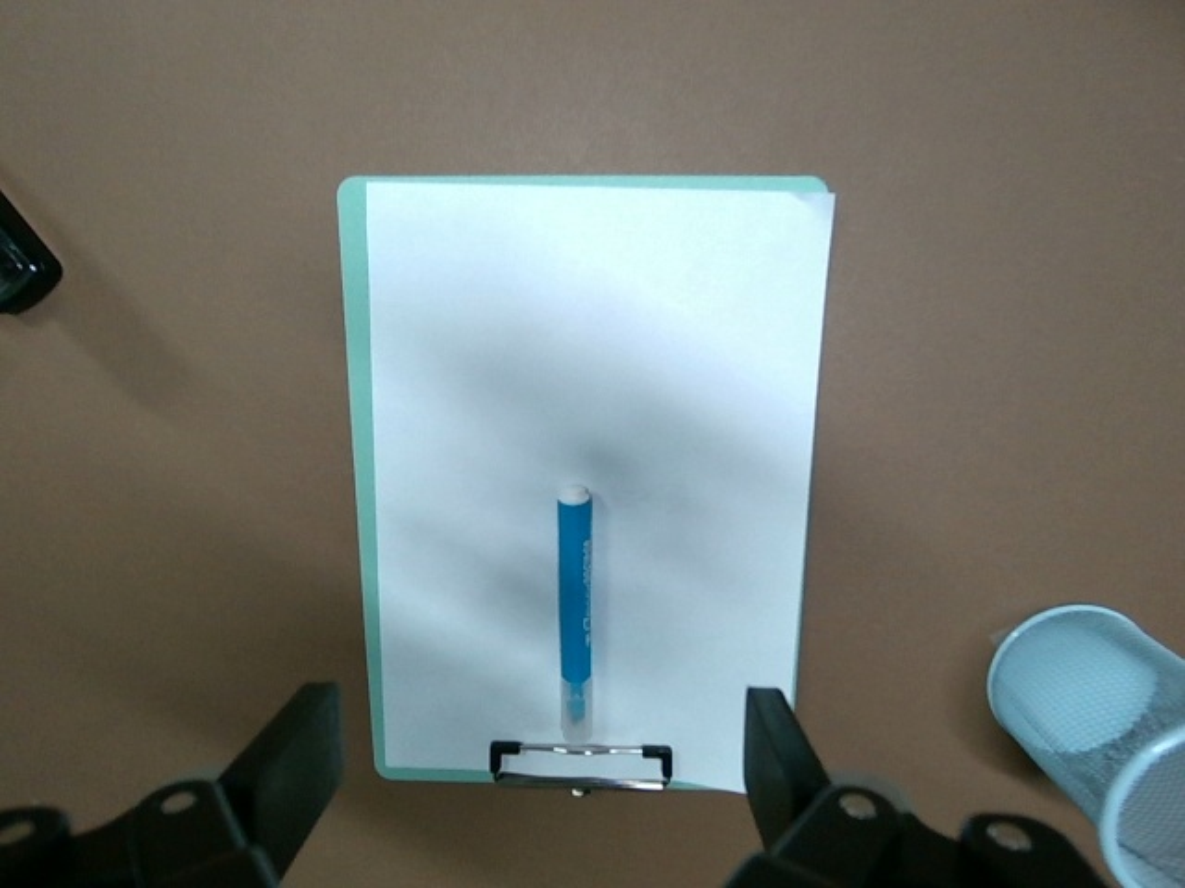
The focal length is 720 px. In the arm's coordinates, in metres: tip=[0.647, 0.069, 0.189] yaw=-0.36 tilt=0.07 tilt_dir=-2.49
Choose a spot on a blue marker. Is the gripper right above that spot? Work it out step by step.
Blue marker: pixel (574, 507)
Where the gripper would land: (584, 507)
Offset right in the picture: about -0.004 m
Offset up in the picture: about 0.000 m
Picture right, in the arm's axes = (cos(yaw), sin(yaw)) = (cos(-0.36), sin(-0.36)) = (0.936, -0.352)
Picture up, in the arm's axes = (-sin(yaw), cos(yaw)) = (0.352, 0.936)
Move = offset right * picture right + offset up * picture up = -0.004 * (0.936, -0.352) + 0.000 * (0.352, 0.936) = (-0.004, 0.001) m
New position = tip + move = (0.647, 0.069) + (-0.004, 0.001) = (0.643, 0.070) m
Distance to move = sqrt((-0.004)^2 + 0.001^2) = 0.004 m
Lined up (within 0.02 m)? 0.004 < 0.02, so yes
